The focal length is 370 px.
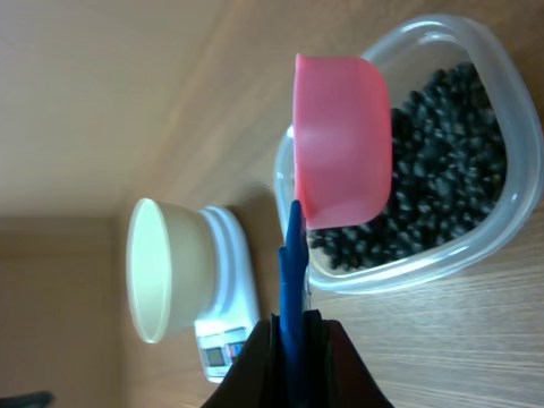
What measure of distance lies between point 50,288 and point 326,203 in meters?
1.135

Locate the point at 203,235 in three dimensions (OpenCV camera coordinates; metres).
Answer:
(-0.076, 0.035, 0.422)

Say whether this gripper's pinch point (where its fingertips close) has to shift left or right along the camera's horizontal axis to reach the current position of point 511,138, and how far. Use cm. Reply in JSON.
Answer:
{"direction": "right", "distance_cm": 8.5}

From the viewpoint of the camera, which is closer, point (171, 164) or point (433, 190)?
point (433, 190)

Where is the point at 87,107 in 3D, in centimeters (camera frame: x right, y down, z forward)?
(-31.9, -16.9, 66.4)

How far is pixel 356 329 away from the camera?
297mm

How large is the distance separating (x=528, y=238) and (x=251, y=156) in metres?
0.313

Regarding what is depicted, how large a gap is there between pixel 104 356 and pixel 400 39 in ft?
3.718

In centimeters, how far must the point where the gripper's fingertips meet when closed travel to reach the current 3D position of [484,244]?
9.6

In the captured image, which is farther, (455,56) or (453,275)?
(453,275)

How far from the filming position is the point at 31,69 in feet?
1.856

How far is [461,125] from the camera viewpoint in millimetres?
188

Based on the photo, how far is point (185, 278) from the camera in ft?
1.267

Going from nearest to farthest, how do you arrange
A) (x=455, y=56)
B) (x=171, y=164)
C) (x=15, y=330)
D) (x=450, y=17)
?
(x=450, y=17) → (x=455, y=56) → (x=171, y=164) → (x=15, y=330)

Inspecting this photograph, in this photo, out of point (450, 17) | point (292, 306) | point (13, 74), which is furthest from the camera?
point (13, 74)

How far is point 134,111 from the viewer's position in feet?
2.271

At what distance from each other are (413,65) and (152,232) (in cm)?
41.0

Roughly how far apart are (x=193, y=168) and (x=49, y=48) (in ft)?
0.826

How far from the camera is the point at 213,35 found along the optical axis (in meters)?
0.537

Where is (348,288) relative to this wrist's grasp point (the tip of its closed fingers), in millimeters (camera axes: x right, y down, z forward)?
(37, 14, 115)

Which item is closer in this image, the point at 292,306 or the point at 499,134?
the point at 292,306

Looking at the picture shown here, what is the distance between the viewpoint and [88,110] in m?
0.671

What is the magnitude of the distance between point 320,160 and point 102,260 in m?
1.142

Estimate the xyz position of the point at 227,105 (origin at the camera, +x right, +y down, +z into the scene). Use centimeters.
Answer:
(-5.9, -13.2, 50.1)

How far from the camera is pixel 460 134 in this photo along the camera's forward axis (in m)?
0.189

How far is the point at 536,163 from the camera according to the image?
127 millimetres

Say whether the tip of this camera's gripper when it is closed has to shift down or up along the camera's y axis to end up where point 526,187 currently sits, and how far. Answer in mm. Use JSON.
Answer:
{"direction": "up", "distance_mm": 41}
